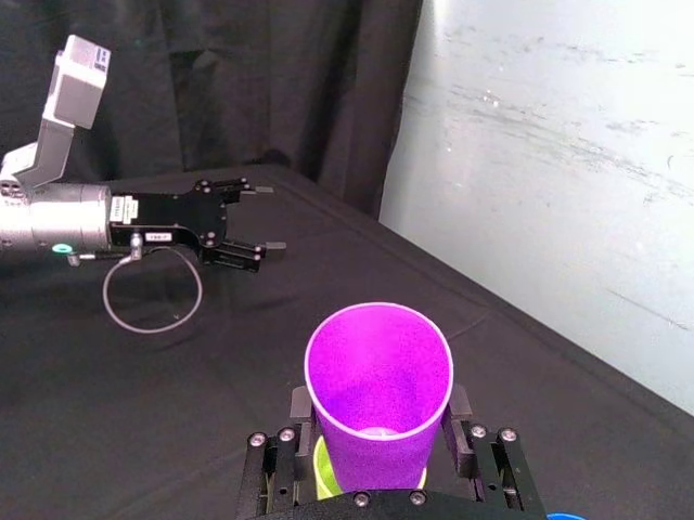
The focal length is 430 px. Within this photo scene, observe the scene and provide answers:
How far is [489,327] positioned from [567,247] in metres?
0.34

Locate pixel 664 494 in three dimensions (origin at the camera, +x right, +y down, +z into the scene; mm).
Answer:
(246, 180, 333)

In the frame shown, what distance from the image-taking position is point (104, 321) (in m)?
0.43

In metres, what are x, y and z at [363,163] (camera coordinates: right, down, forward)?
(0.027, -0.222, 0.912)

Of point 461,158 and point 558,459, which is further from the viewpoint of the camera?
point 461,158

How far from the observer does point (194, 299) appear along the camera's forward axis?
1.575 ft

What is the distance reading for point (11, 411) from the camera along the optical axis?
334 mm

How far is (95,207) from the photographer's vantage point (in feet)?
1.13

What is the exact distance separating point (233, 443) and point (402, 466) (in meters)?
0.21

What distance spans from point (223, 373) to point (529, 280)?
2.045 ft

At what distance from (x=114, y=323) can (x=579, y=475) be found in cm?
44.8

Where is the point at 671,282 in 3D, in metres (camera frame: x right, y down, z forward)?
(0.468, 0.022, 0.618)

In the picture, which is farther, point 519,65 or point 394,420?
point 519,65

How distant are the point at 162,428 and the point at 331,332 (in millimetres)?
235

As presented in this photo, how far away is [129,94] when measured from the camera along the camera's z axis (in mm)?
707

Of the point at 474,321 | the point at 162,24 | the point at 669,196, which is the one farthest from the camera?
the point at 162,24

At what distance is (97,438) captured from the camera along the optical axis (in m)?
0.32

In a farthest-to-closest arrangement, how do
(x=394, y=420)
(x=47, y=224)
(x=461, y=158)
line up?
(x=461, y=158), (x=47, y=224), (x=394, y=420)

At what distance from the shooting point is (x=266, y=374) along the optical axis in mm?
396

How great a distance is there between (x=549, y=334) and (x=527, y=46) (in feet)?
1.64

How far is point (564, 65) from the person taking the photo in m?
0.67

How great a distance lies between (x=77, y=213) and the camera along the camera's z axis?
33.9 cm

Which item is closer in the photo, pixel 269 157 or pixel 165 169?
pixel 165 169
